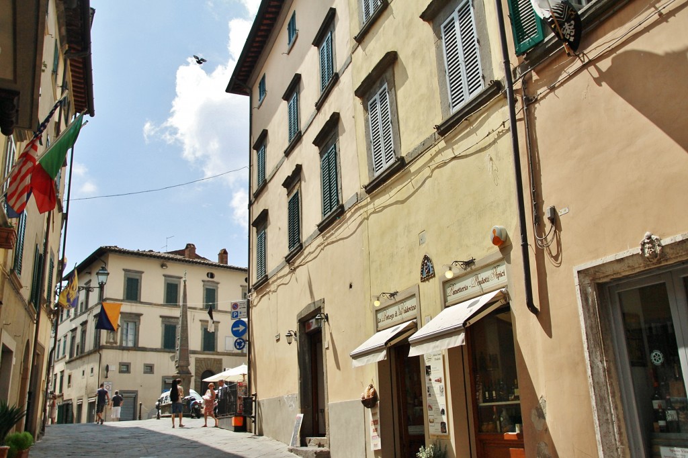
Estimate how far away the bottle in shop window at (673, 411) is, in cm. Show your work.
Edges: (674, 395), (674, 432)
Actual span ≈ 32.8 cm
Span in pixels = 432 - 395 = 37 px
Focal length ≈ 620 px
Distance = focal length · actual span / span in pixels = 620 · 32.8 / 37 = 549.6 cm
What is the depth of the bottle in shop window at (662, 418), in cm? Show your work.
Edges: (659, 400), (662, 430)
Actual span ≈ 26.9 cm
Span in pixels = √((662 - 659)² + (430 - 400)²) = 30 px
Distance = focal length · actual span / span in pixels = 620 · 26.9 / 30 = 555.9 cm
